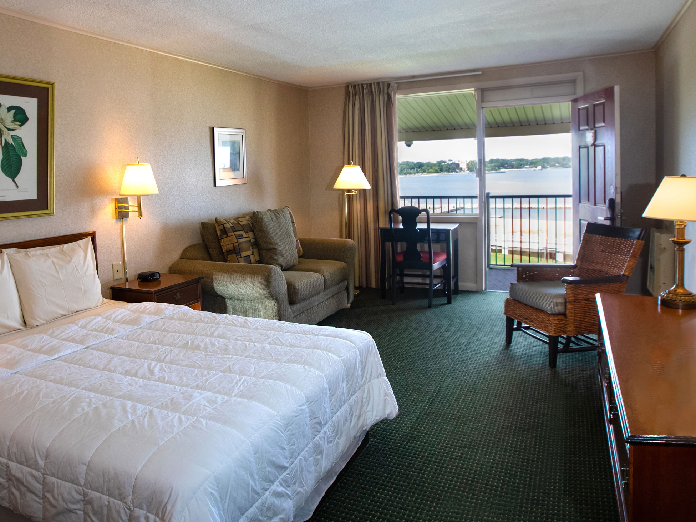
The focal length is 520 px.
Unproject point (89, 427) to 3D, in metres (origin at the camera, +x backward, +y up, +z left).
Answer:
(-1.68, -0.52, 0.81)

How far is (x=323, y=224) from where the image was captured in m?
6.31

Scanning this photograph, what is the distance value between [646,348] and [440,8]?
96.3 inches

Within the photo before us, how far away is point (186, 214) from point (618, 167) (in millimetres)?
3641

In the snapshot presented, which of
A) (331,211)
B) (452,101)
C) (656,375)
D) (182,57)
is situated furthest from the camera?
(452,101)

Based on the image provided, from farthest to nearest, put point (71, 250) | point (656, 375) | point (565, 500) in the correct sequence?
point (71, 250) > point (565, 500) > point (656, 375)

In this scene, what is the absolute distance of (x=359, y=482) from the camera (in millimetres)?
2291

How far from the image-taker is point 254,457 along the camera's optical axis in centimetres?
162

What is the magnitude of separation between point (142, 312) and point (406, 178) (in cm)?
513

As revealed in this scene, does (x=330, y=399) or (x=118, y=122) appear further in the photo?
(x=118, y=122)

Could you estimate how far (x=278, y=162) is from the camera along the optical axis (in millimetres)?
5784

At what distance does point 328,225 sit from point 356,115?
1.32 m

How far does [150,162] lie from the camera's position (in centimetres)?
421

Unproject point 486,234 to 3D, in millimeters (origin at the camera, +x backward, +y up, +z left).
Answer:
(-6144, 314, -1649)

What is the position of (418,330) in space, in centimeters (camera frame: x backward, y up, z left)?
(-443, -59, -61)

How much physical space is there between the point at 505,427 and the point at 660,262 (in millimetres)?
2262

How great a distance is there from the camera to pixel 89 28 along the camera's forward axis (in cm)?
356

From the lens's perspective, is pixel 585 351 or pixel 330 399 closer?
pixel 330 399

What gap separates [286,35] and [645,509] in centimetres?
366

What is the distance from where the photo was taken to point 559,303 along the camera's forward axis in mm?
3367

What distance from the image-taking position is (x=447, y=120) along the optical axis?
28.1 feet

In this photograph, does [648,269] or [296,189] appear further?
[296,189]

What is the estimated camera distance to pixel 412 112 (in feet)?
26.8
